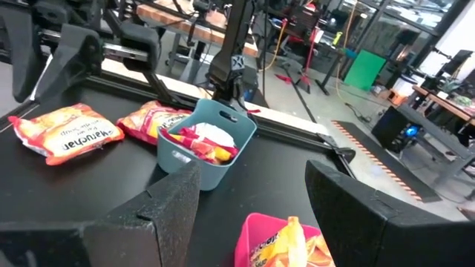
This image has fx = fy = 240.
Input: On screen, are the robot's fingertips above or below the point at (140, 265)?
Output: above
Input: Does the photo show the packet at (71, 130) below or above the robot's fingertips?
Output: above
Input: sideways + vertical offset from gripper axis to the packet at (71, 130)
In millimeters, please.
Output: left by 274 mm and down by 78 mm
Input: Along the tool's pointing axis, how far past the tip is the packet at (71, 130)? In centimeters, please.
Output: ~26.4 cm
